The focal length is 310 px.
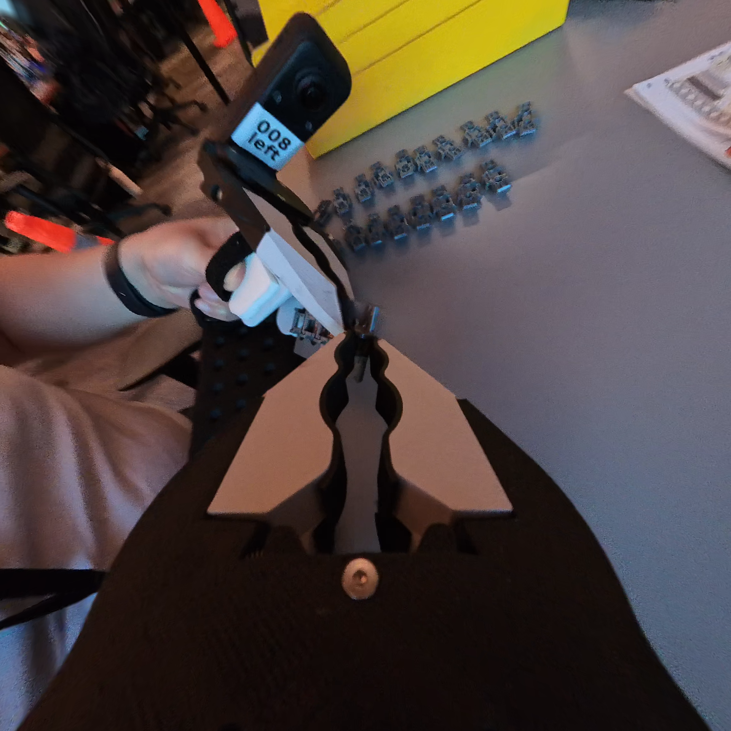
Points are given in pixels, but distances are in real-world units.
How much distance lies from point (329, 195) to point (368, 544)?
1.018ft

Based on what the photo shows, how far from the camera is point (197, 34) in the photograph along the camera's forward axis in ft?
12.39

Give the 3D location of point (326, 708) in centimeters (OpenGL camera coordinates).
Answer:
(-0.5, -4.3, -3.8)

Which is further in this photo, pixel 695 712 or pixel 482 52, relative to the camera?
pixel 482 52

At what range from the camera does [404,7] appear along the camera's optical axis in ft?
0.83

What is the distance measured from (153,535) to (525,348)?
183 mm

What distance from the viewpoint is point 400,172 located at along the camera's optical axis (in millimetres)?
275

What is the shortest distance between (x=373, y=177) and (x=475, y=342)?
0.21 metres

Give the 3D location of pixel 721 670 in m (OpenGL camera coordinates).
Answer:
(0.123, -0.105, -0.106)

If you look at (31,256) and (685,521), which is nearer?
(685,521)

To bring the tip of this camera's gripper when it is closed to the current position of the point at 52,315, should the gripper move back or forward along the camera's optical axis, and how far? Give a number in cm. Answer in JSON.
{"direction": "forward", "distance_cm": 12.5}

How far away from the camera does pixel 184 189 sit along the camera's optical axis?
2.24m

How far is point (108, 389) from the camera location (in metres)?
1.56

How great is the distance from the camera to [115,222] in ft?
7.52

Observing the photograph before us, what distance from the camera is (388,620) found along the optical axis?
46 millimetres

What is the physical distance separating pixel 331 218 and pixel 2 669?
36.4 cm

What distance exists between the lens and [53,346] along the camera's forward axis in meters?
0.31

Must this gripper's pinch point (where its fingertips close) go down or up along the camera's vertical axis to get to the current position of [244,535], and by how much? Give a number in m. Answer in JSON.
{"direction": "down", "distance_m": 0.047}

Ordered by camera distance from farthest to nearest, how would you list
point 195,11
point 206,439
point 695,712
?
point 195,11
point 206,439
point 695,712

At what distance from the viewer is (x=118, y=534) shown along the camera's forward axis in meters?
0.22

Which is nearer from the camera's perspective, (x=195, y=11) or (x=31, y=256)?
(x=31, y=256)

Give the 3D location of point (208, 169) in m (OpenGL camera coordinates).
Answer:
(-0.087, 0.108, -0.169)

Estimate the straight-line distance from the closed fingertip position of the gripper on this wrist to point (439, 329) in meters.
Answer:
0.07

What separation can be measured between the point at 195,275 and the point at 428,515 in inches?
8.40

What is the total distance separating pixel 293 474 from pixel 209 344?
0.22 m

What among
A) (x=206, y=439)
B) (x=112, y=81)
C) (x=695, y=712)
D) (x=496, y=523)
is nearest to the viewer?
(x=695, y=712)

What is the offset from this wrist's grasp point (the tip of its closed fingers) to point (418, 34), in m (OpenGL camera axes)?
(0.048, 0.277, -0.116)
